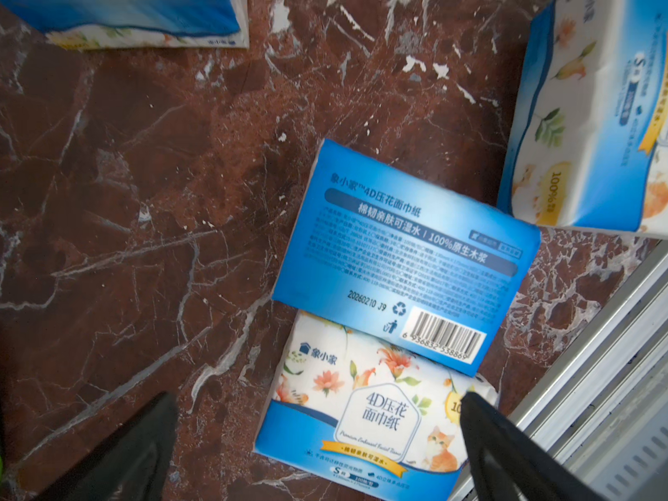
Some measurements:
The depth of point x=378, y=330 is 162 mm.
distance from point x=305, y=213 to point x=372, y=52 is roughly 138 mm
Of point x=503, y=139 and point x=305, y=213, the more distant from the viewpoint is point x=503, y=139.
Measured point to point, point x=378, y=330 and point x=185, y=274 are 160 mm apart.
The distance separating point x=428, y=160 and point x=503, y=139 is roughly 59 mm.
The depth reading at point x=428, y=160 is 222 mm.
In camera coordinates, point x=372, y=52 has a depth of 208 mm.
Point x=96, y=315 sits 224 mm from the camera.
